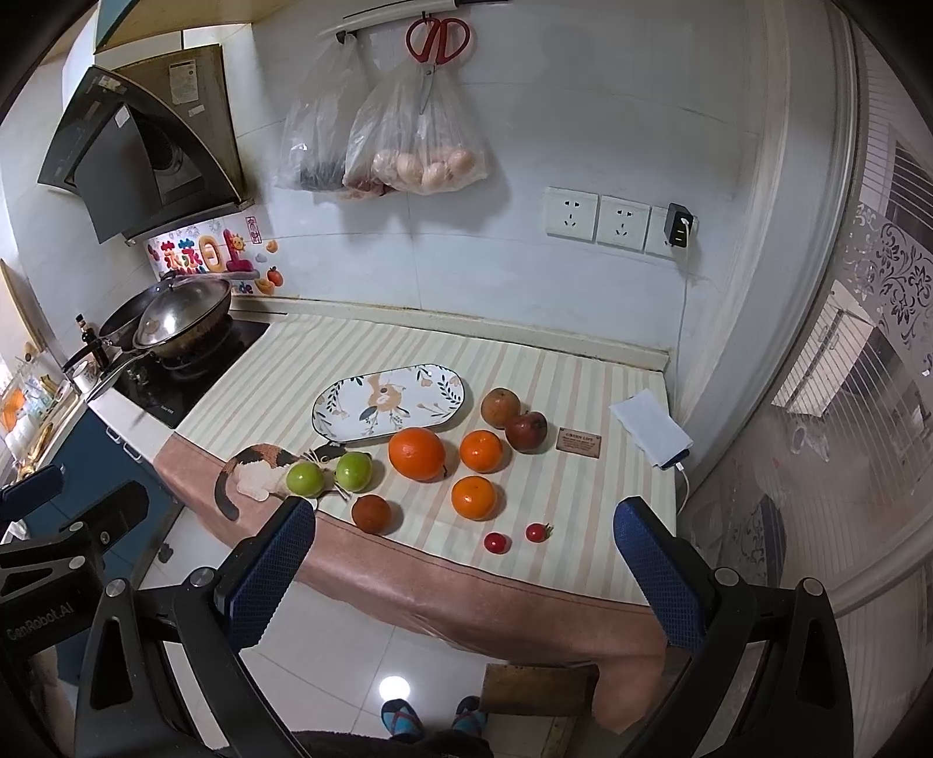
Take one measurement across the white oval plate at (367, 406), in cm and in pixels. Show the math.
Physical span ~ 28.4 cm
Opposite edges: (312, 416), (463, 388)
Apparent span = sqrt((463 - 312)**2 + (416 - 388)**2) = 154 px
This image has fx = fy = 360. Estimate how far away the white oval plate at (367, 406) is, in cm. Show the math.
Depth = focal length * physical span / apparent span = 360 * 28.4 / 154 = 66.4 cm
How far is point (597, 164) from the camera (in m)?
0.472
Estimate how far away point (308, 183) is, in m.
0.514
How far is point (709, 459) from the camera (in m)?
0.615
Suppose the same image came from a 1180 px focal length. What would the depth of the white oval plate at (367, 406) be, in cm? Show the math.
Depth = focal length * physical span / apparent span = 1180 * 28.4 / 154 = 217.6 cm
